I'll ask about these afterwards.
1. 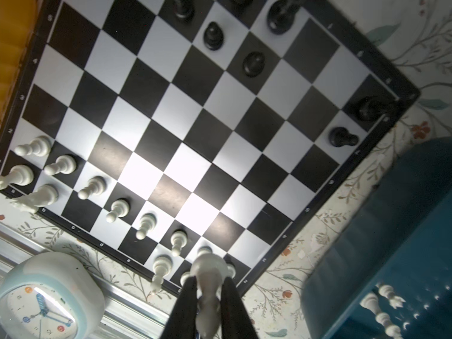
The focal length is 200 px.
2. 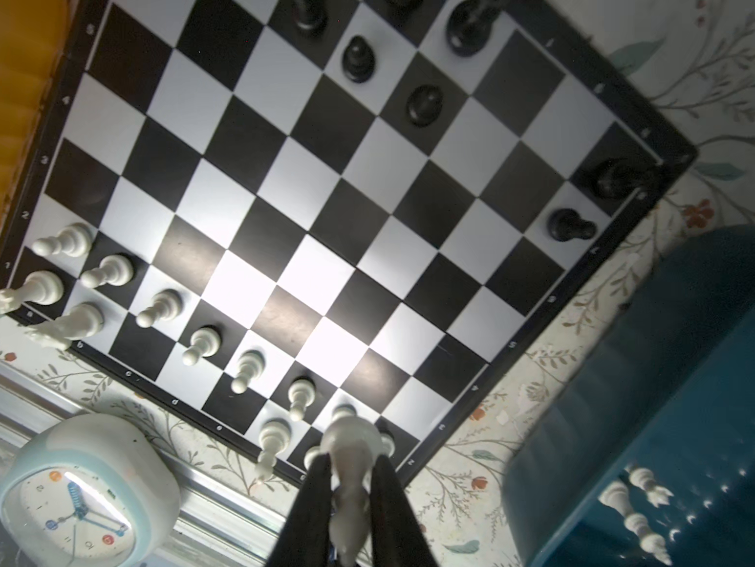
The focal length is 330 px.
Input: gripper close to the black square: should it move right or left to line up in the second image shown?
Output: Right.
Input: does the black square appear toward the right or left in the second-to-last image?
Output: Right.
